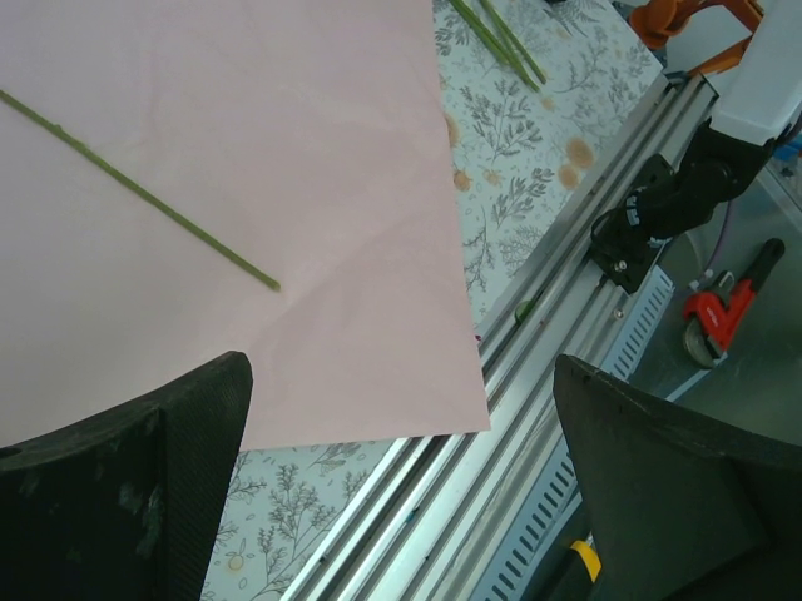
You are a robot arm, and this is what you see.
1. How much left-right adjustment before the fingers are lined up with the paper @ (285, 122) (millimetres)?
98 mm to the left
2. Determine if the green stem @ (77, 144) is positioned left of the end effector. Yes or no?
Yes
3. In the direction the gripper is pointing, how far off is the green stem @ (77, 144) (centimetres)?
About 21.3 cm
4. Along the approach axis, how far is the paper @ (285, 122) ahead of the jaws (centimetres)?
About 29.4 cm
